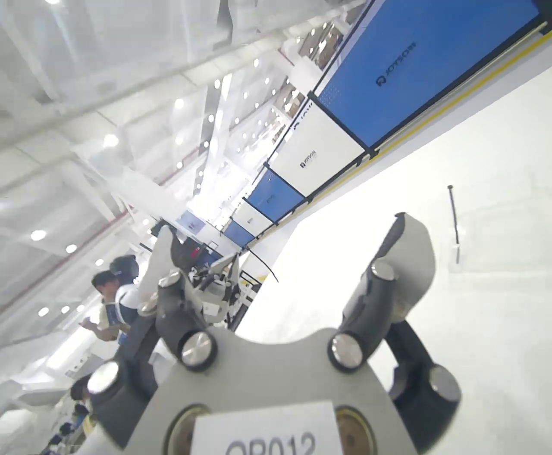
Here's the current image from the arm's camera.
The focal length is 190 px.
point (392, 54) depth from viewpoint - 5.6 ft
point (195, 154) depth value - 17.4 ft
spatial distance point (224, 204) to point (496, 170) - 19.4 ft
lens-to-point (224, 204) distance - 18.8 ft
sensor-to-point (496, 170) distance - 0.9 ft
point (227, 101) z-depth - 15.8 ft
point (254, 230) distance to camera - 14.8 ft
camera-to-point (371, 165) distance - 7.4 ft
